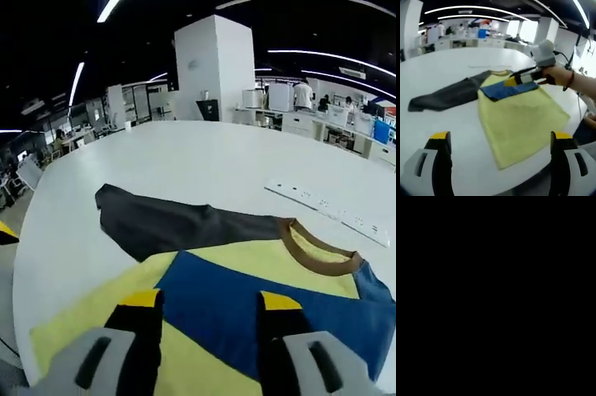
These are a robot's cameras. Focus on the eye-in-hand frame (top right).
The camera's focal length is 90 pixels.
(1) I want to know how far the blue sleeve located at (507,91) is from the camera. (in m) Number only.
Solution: 0.354
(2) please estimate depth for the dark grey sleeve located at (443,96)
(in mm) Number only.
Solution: 272
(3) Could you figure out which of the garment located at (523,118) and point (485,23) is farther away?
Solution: point (485,23)
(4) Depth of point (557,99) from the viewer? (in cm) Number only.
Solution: 39.0
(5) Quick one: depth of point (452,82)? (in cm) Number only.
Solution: 34.8
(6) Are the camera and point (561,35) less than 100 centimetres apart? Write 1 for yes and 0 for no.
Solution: 0
